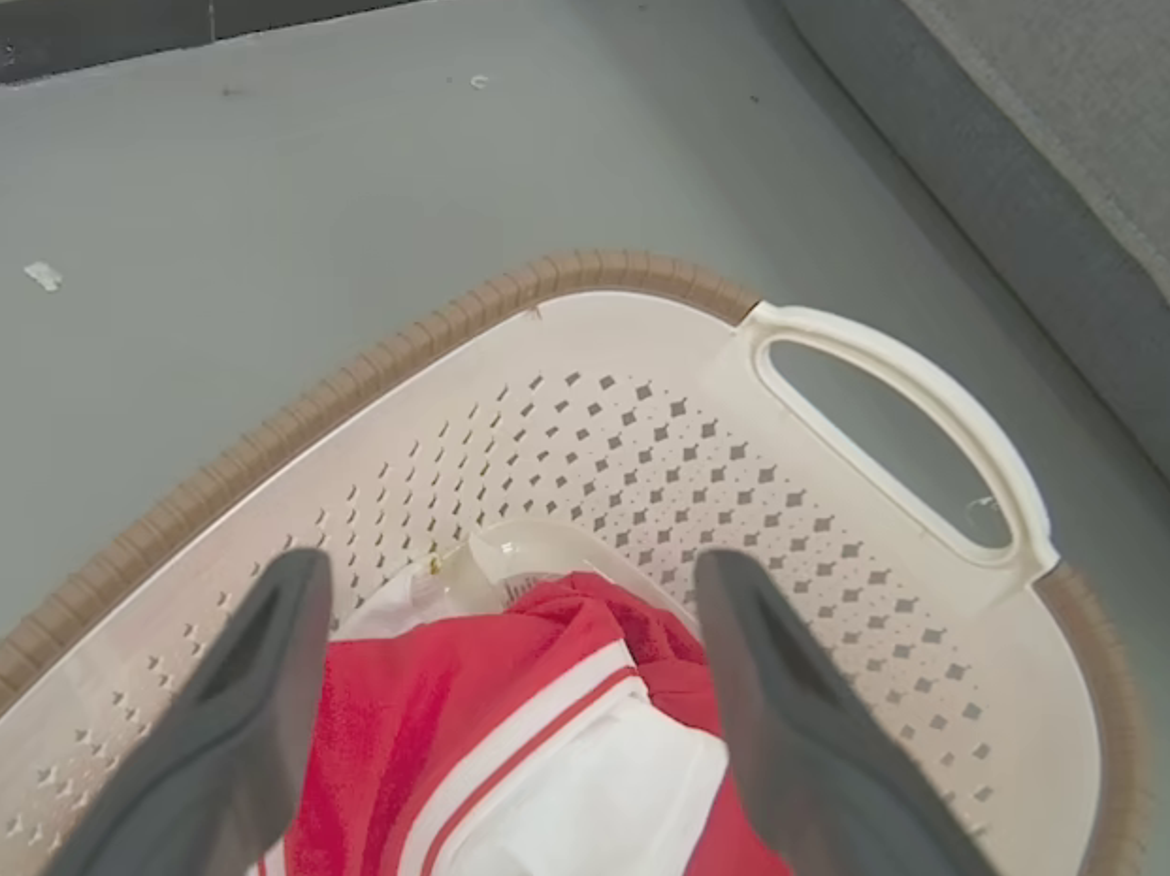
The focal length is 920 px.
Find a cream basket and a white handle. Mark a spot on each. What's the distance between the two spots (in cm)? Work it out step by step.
Cream basket: pixel (586, 404), depth ≈ 31.2 cm
White handle: pixel (1007, 560), depth ≈ 25.5 cm
Gap across the image ≈ 12.2 cm
Depth gap = 31.2 − 25.5 = 5.7 cm
Total distance = √(gap across the image² + depth gap²) = √(12.2² + 5.7²) = 13.5 cm
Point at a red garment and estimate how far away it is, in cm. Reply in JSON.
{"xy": [462, 701], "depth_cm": 26.7}
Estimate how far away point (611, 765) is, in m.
0.268
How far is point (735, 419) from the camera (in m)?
0.292
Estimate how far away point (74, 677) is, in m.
0.209
